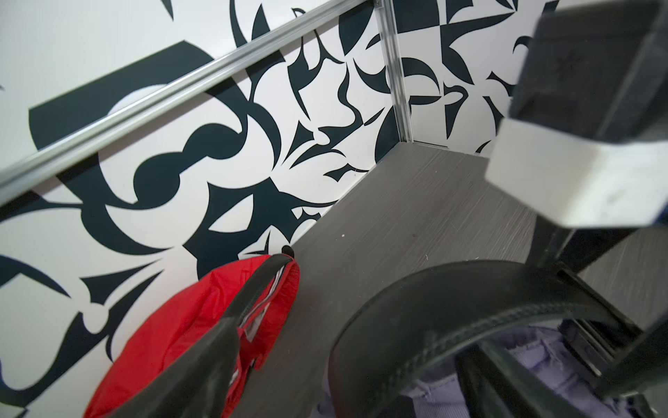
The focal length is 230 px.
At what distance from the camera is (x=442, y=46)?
1.967ft

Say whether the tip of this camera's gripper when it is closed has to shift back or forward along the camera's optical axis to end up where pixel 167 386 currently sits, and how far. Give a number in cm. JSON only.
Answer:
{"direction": "back", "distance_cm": 3.4}

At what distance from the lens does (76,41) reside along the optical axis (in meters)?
0.326

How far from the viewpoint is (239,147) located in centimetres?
51.7

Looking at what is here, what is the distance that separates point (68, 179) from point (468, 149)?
89.9 cm

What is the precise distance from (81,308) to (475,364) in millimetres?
628

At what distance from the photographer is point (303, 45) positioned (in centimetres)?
53.9

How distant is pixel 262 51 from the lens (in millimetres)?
465

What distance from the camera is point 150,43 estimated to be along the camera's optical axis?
374mm

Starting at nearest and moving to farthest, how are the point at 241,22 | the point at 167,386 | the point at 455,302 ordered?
the point at 167,386
the point at 455,302
the point at 241,22

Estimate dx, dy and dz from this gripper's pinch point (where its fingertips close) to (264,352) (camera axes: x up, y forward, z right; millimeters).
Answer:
(-214, 340, -143)

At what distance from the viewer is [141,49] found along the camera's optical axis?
0.371 m

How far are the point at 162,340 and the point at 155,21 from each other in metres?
0.483

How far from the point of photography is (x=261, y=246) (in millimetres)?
621

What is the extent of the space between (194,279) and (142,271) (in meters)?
0.099

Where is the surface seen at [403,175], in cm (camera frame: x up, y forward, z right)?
(7.0, 68.7, 18.6)

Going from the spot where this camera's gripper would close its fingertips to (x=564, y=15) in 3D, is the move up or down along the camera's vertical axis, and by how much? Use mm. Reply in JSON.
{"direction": "up", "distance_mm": 94}

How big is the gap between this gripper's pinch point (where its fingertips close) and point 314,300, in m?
0.427

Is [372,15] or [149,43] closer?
[149,43]

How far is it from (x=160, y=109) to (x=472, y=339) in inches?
19.81

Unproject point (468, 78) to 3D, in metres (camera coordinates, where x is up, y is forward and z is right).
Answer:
(0.294, 0.600, 0.329)

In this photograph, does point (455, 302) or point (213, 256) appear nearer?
point (455, 302)

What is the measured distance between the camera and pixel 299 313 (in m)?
0.484

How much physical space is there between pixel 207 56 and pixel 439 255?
0.568 meters

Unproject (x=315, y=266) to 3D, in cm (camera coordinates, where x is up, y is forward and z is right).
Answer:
(-14.7, 55.9, -6.0)

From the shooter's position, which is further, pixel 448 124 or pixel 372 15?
pixel 448 124

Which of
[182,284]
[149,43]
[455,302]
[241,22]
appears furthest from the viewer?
[182,284]
